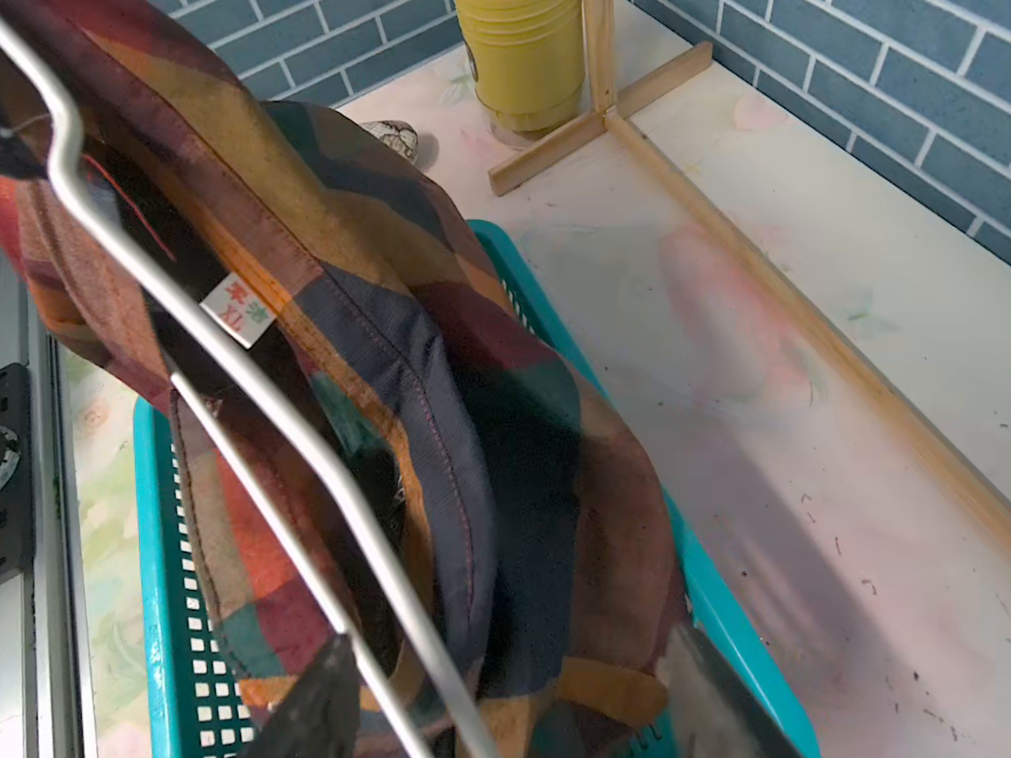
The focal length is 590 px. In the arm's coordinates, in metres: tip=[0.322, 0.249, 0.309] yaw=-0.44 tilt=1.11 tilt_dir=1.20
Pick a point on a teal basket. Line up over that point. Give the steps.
Teal basket: at (197, 710)
Where the gripper would land: (569, 755)
Gap right in the picture ≈ -0.177 m
Gap up in the picture ≈ 0.013 m
Picture right, in the arm's axes = (cos(yaw), sin(yaw)) = (cos(-0.44), sin(-0.44)) = (0.905, -0.426)
Picture up, in the arm's axes = (-sin(yaw), cos(yaw)) = (0.426, 0.905)
Move = gap right × picture right + gap up × picture up = -0.177 × (0.905, -0.426) + 0.013 × (0.426, 0.905) = (-0.155, 0.087) m
New position = tip + move = (0.322, 0.249) + (-0.155, 0.087) = (0.167, 0.336) m
Distance to move = √((-0.155)² + 0.087²) = 0.178 m
Lined up before the move (within 0.02 m)? 0.178 ≥ 0.02, so no
